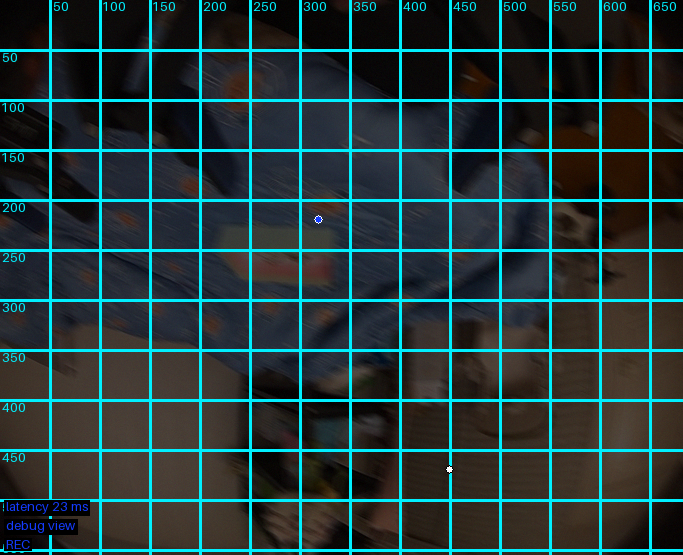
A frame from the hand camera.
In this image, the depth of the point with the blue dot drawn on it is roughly 16in.
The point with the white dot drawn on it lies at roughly 50in from the camera.
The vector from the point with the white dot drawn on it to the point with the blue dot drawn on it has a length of 73in.
